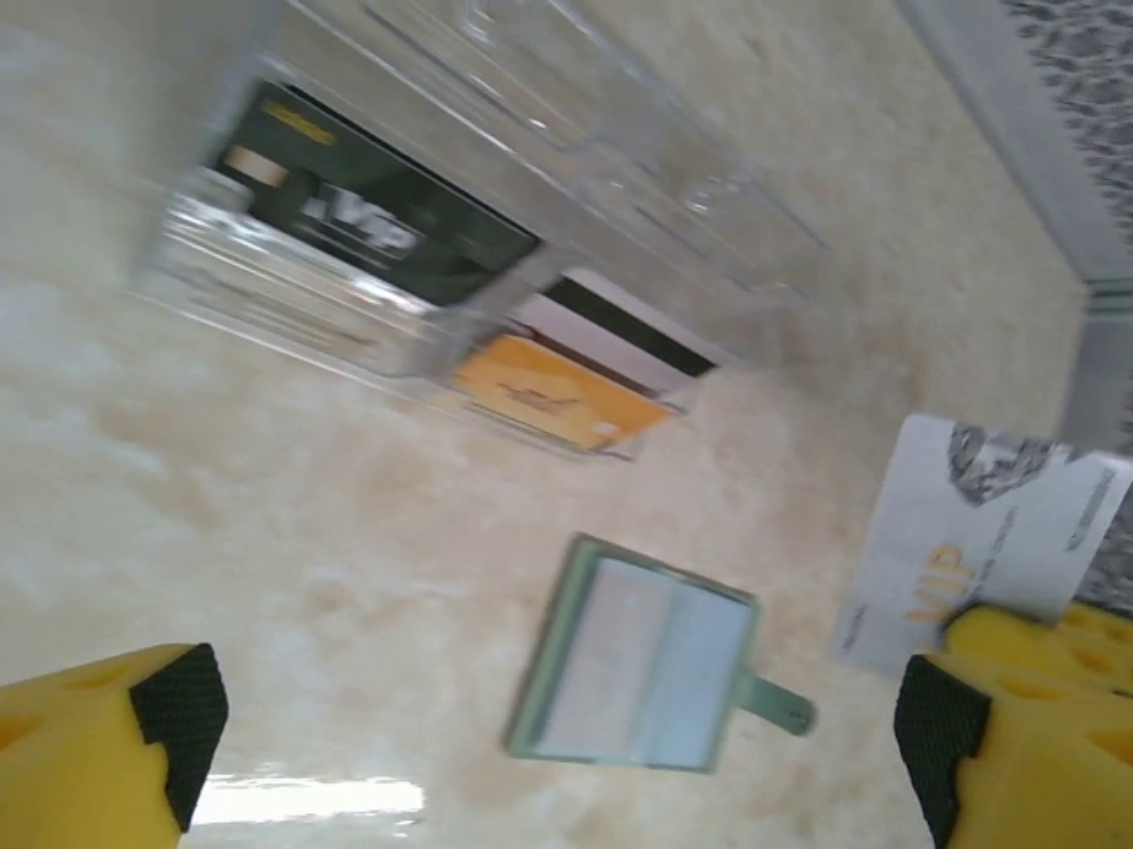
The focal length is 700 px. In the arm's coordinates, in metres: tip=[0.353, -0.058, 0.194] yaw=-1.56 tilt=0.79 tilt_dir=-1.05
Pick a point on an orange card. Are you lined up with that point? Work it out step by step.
Orange card: at (558, 390)
Where the gripper would land, going straight down: (198, 492)
Gap right in the picture ≈ 0.122 m
Gap up in the picture ≈ 0.033 m
Picture right, in the arm's axes = (cos(yaw), sin(yaw)) = (cos(-1.56), sin(-1.56)) = (0.011, -1.000)
Picture up, in the arm's axes = (-sin(yaw), cos(yaw)) = (1.000, 0.011)
Move = gap right * picture right + gap up * picture up = 0.122 * (0.011, -1.000) + 0.033 * (1.000, 0.011) = (0.034, -0.122) m
Target = tip + move = (0.353, -0.058) + (0.034, -0.122) = (0.387, -0.180) m
Distance to move = sqrt(0.034^2 + (-0.122)^2) = 0.127 m
Lined up (within 0.02 m)? 0.127 >= 0.02, so no
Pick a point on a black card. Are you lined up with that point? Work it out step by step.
Black card: at (374, 220)
Where the gripper would land, going straight down: (198, 492)
Gap right in the picture ≈ 0.038 m
Gap up in the picture ≈ 0.085 m
Picture right, in the arm's axes = (cos(yaw), sin(yaw)) = (cos(-1.56), sin(-1.56)) = (0.011, -1.000)
Picture up, in the arm's axes = (-sin(yaw), cos(yaw)) = (1.000, 0.011)
Move = gap right * picture right + gap up * picture up = 0.038 * (0.011, -1.000) + 0.085 * (1.000, 0.011) = (0.085, -0.037) m
Target = tip + move = (0.353, -0.058) + (0.085, -0.037) = (0.438, -0.095) m
Distance to move = sqrt(0.085^2 + (-0.037)^2) = 0.093 m
Lined up (within 0.02 m)? 0.093 >= 0.02, so no
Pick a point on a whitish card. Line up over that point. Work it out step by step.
Whitish card: at (981, 549)
Where the gripper would land, going straight down: (198, 492)
Gap right in the picture ≈ 0.149 m
Gap up in the picture ≈ -0.007 m
Picture right, in the arm's axes = (cos(yaw), sin(yaw)) = (cos(-1.56), sin(-1.56)) = (0.011, -1.000)
Picture up, in the arm's axes = (-sin(yaw), cos(yaw)) = (1.000, 0.011)
Move = gap right * picture right + gap up * picture up = 0.149 * (0.011, -1.000) + (-0.007) * (1.000, 0.011) = (-0.005, -0.149) m
Target = tip + move = (0.353, -0.058) + (-0.005, -0.149) = (0.348, -0.207) m
Distance to move = sqrt((-0.005)^2 + (-0.149)^2) = 0.149 m
Lined up already (within 0.02 m)? 0.149 >= 0.02, so no
